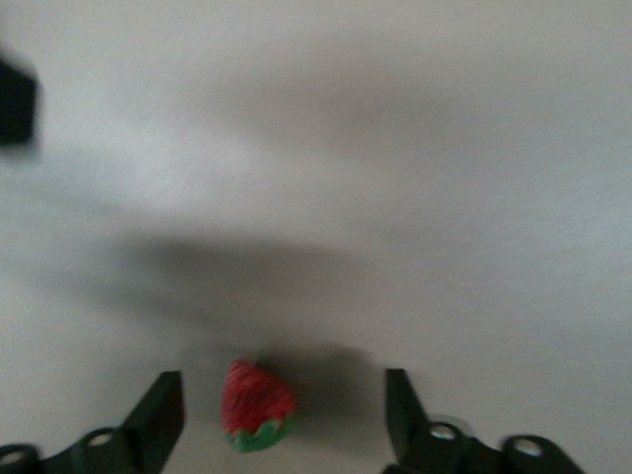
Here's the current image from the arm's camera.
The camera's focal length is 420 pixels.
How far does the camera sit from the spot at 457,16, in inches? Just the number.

6.9

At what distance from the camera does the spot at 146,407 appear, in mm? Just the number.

126

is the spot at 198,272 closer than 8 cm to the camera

No

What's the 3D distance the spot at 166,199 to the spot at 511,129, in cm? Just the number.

15.5

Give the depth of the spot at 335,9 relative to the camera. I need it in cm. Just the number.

18.5

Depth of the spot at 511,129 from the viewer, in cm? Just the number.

16.9

